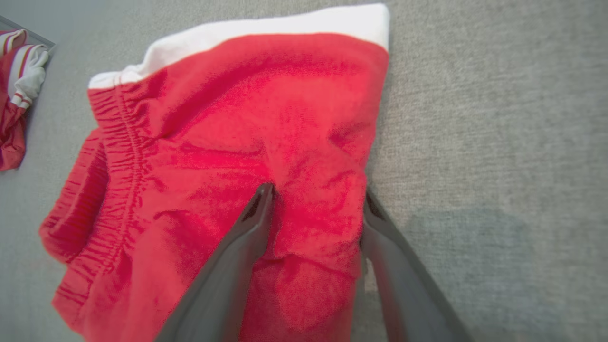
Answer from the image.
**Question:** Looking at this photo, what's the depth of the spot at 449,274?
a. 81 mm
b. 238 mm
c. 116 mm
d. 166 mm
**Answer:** a

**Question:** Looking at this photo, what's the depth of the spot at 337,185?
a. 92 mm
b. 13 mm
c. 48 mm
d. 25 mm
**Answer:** a

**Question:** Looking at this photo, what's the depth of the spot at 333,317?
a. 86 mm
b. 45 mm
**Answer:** a

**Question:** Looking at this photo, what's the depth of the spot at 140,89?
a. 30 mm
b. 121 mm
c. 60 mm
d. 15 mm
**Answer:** b

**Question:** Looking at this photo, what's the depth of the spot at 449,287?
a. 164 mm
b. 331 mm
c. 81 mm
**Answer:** c

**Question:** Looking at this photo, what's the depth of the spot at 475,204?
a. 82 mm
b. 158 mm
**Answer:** a

